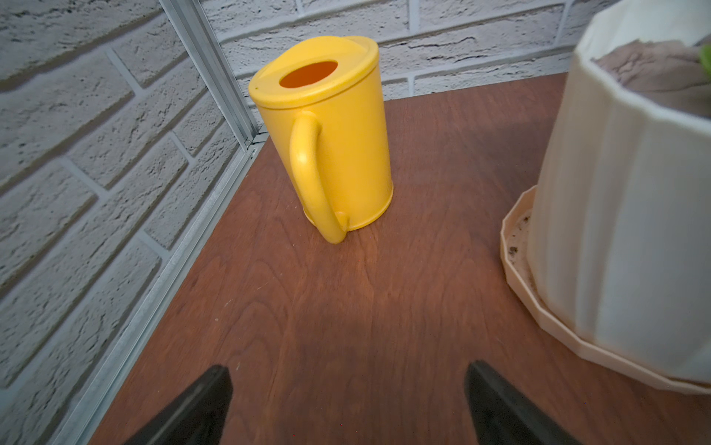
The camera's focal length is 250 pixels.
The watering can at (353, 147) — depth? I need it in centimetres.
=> 18 centimetres.
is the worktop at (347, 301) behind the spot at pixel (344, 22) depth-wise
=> No
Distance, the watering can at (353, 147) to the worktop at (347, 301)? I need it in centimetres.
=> I'd say 11 centimetres.
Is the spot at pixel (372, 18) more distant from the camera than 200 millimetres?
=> Yes
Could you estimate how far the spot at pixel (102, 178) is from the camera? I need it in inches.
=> Somewhere near 10 inches.
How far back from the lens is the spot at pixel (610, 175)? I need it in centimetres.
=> That's 8 centimetres.
